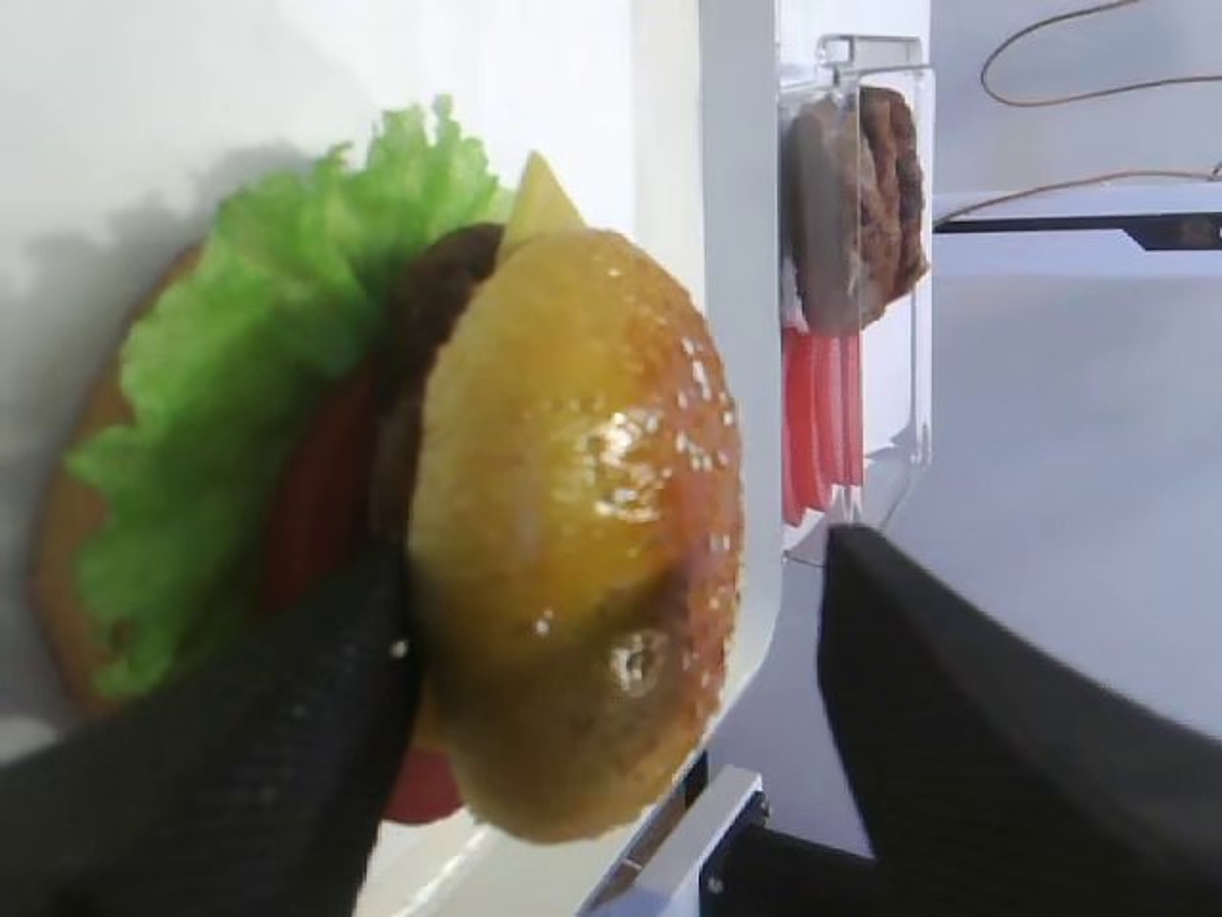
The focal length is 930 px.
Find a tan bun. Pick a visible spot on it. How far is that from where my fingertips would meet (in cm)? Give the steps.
Where the fingertips would meet: at (621, 630), depth ≈ 12.1 cm
Tan bun: at (575, 539), depth ≈ 10.7 cm
Forward = object depth - fingertip depth = 10.7 - 12.1 = -1.4 cm
Right of the fingertips ≈ -0.5 cm
Down from the fingertips ≈ -1.4 cm
Straight-line distance = √(forward² + right² + down²) = √((-1.4)² + (-0.5)² + (-1.4)²) = 2.0 cm
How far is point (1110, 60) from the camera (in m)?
1.38
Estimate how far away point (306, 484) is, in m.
0.13
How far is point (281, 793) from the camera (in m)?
0.07
